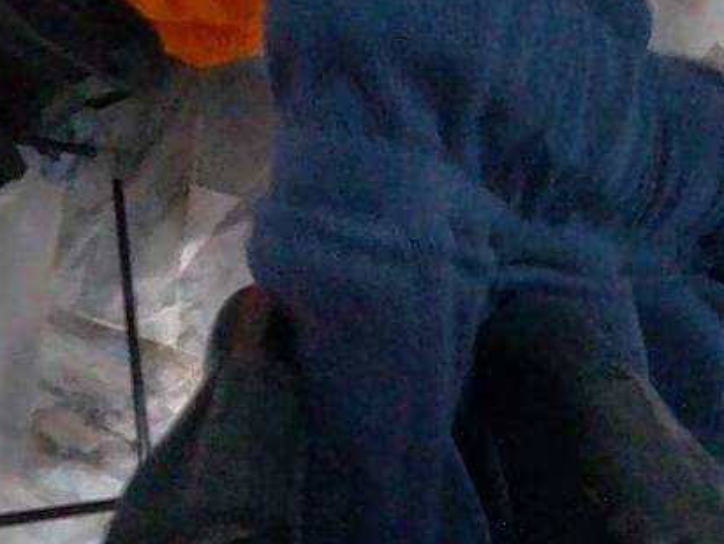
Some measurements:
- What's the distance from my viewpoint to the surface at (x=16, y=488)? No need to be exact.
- 45 inches.
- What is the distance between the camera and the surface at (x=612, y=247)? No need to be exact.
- 5 inches.
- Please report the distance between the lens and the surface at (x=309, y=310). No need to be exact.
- 3 inches.
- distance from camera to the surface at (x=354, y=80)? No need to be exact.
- 3 inches.
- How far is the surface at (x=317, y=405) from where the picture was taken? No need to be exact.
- 3 inches.
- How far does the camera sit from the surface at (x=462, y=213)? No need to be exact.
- 3 inches.
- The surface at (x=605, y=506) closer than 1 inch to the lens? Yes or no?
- No.
